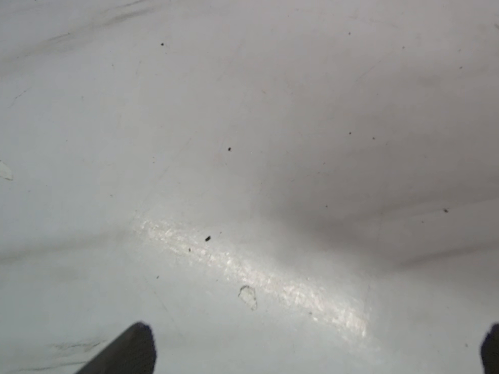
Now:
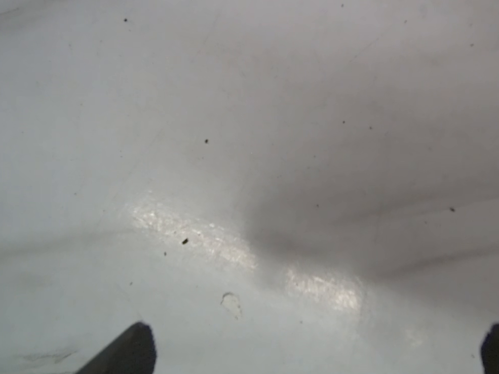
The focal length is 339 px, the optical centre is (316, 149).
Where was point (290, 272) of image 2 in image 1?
[301, 267]
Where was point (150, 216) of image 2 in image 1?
[177, 216]
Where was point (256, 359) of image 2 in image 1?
[269, 348]
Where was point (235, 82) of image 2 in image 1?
[256, 98]
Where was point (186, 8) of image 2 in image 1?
[215, 35]
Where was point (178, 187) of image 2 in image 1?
[203, 190]
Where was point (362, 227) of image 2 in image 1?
[366, 226]
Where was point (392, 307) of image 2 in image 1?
[393, 299]
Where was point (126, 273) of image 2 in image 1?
[153, 268]
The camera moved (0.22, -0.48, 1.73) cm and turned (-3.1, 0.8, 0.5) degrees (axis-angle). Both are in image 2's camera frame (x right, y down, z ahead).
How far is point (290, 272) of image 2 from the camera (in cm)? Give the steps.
Match in image 1: (301, 267)
Lens distortion: small, but non-square pixels can throw off triangulation
Estimated depth ≈ 13.1 cm
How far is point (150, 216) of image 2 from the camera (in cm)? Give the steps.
Match in image 1: (177, 216)
Lens distortion: small
With the camera's turn undone = (177, 216) rotated by (3.1, -0.8, -0.5) degrees = (173, 199)
Shift in x = 173 - 150 = 23 px
Pixels from centre = 173 - 316 = -143 px
Depth = (focal length · move right - pixels from centre · move ahead) / shift = (339 · 0.22 - (-143) · 1.73) / 23 = (74.58 - (-247.39)) / 23 = 321.97 / 23 = 14.0 cm
